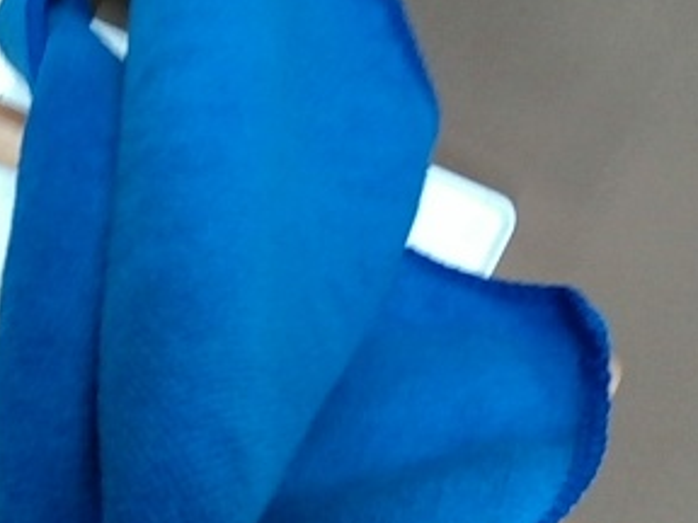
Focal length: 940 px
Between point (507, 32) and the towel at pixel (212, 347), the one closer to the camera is the towel at pixel (212, 347).
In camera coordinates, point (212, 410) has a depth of 4.5 inches.
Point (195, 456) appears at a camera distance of 4.4 inches.
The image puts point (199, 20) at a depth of 5.9 inches.
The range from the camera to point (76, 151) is 5.5 inches.
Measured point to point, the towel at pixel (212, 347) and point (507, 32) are 9.7 inches apart.
